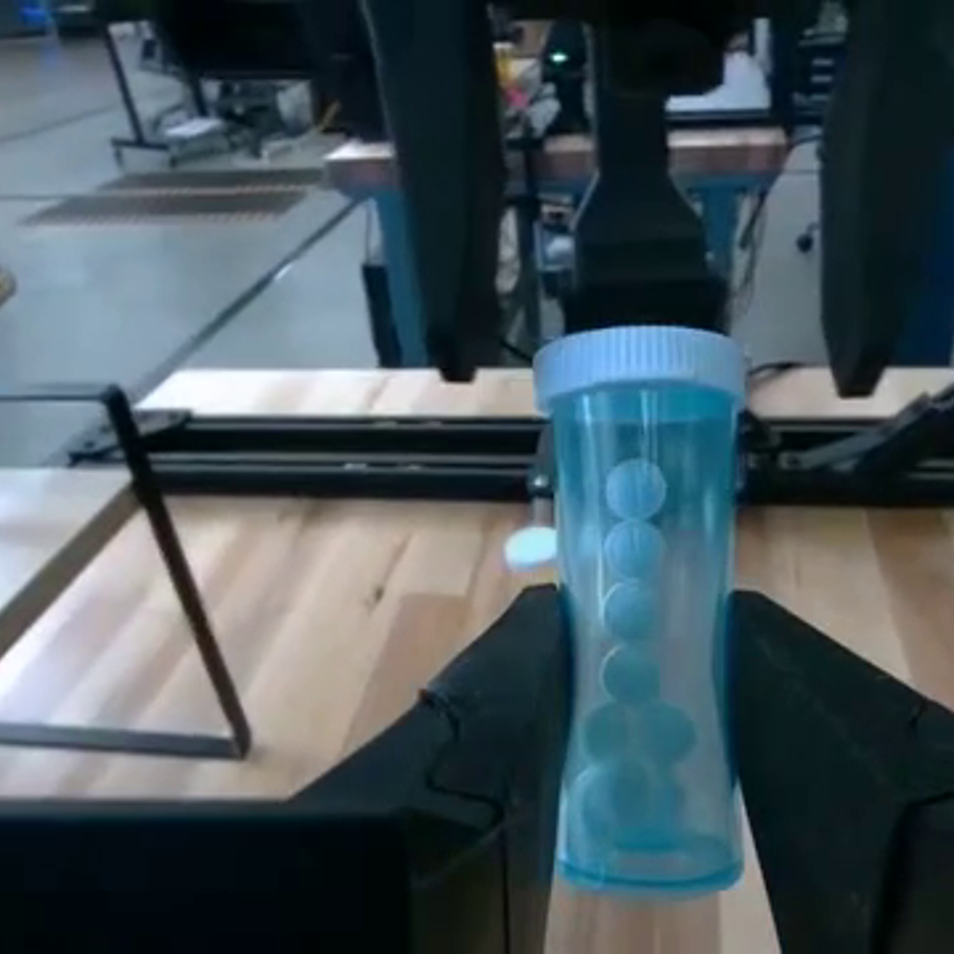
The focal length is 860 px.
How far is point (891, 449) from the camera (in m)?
0.482
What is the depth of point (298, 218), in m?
4.000
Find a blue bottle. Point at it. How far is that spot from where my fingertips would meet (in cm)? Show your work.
Where the fingertips would meet: pixel (660, 634), depth ≈ 11.0 cm
Blue bottle: pixel (637, 385), depth ≈ 10.8 cm
Forward = object depth − fingertip depth = 10.8 − 11.0 = -0.2 cm
Right of the fingertips ≈ -0.3 cm
Down from the fingertips ≈ -3.1 cm
Total distance = √(forward² + right² + down²) = √((-0.2)² + (-0.3)² + (-3.1)²) = 3.1 cm
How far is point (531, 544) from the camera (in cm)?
39.2
